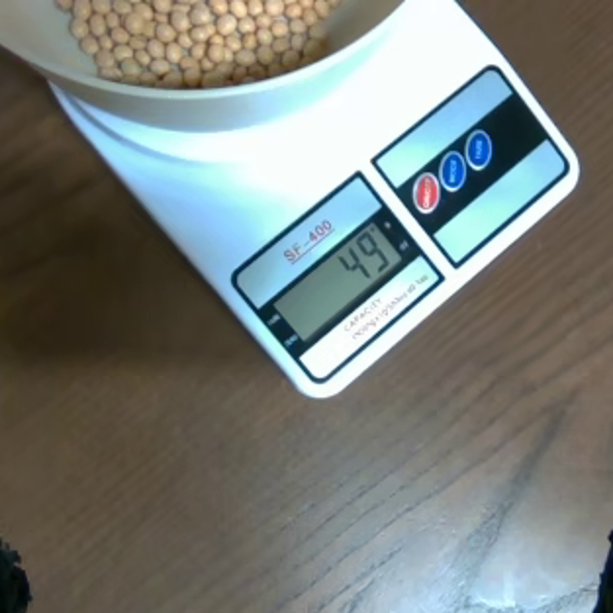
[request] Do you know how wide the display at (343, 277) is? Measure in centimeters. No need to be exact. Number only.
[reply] 2
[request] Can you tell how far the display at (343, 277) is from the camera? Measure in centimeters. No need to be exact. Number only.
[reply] 25
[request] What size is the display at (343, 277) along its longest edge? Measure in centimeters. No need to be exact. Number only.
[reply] 5
